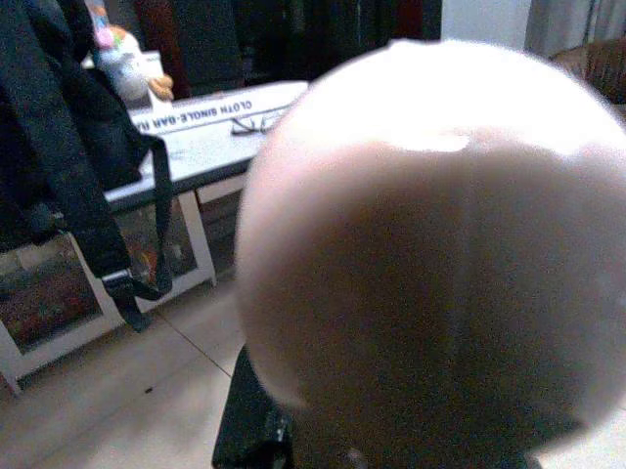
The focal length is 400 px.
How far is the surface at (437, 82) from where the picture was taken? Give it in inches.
2.6in from the camera.
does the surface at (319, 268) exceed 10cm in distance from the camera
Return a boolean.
false
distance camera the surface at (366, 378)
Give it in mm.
About 66mm from the camera.
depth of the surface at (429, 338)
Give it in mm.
It's about 61mm away.
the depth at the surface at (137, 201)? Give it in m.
Around 0.512m.
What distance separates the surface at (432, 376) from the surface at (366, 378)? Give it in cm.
Straight line: 1.1cm.
